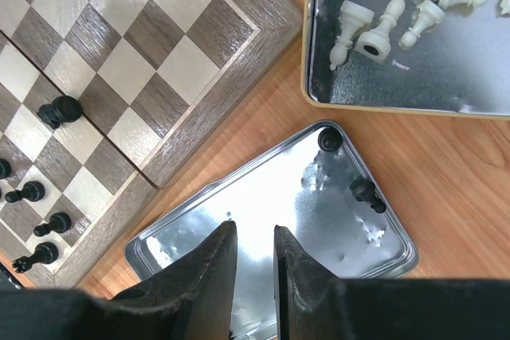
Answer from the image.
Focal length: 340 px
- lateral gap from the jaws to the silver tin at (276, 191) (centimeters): right by 1.2
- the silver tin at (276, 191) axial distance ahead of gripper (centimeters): 7.3
